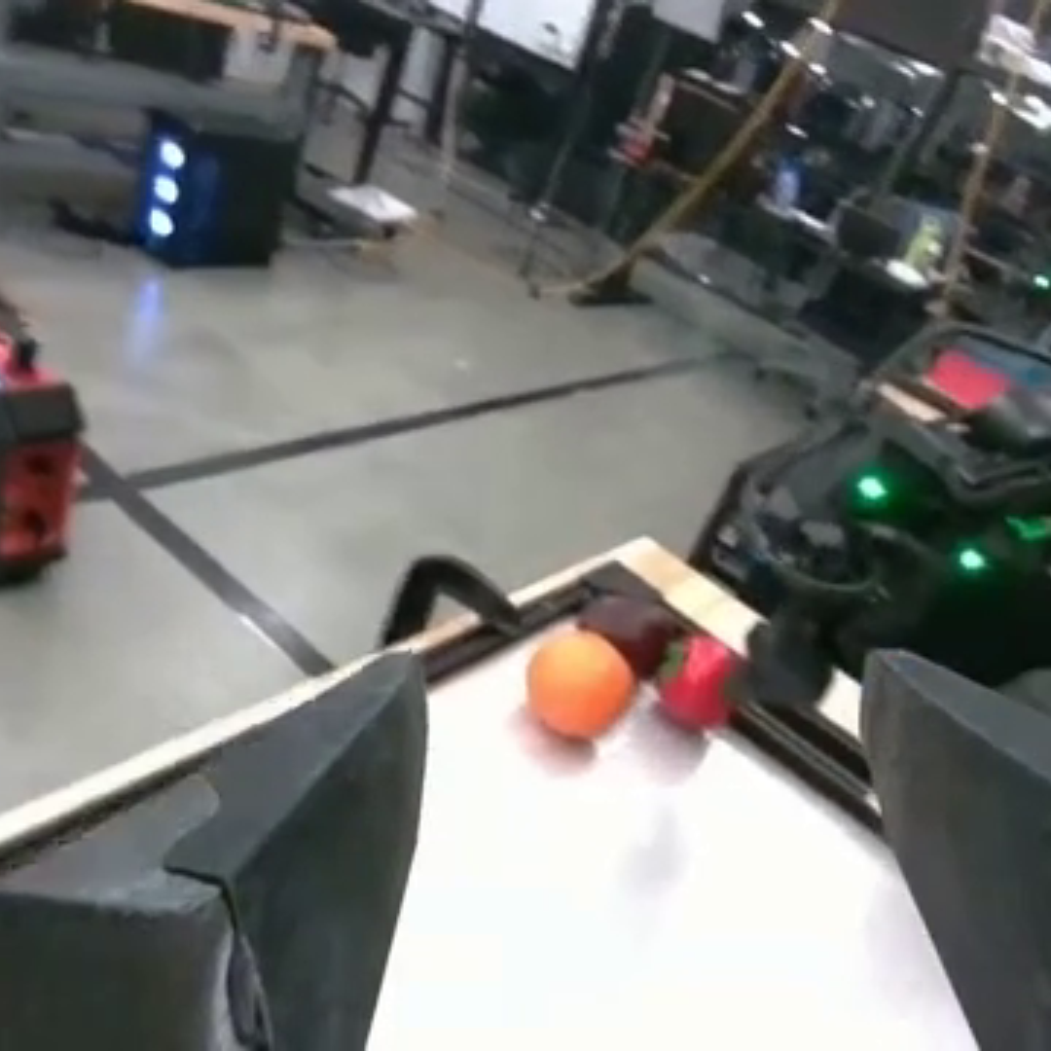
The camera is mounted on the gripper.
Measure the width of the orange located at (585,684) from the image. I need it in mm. I'd put it at 75mm.
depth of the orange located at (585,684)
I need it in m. That's 0.647m.
